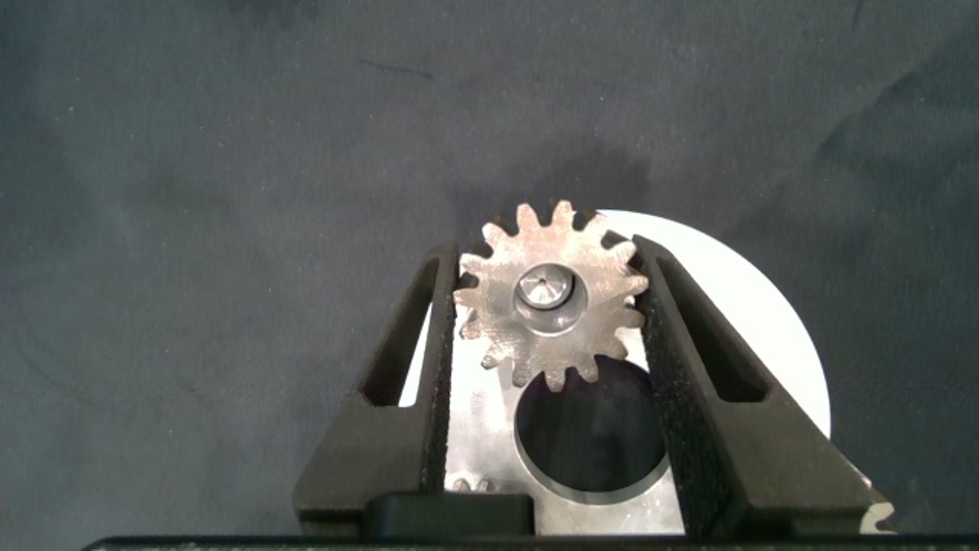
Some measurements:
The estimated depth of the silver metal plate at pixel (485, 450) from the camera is 15.6 centimeters.
